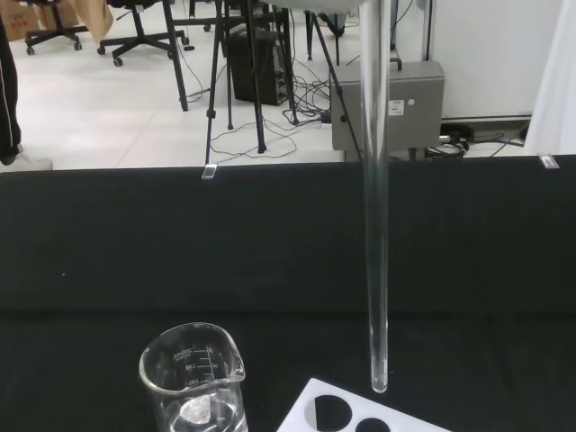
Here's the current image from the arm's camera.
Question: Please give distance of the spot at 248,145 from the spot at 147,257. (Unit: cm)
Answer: 207.2 cm.

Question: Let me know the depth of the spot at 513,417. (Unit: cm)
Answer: 44.3 cm.

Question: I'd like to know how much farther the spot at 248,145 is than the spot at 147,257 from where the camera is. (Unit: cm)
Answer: 203.2 cm.

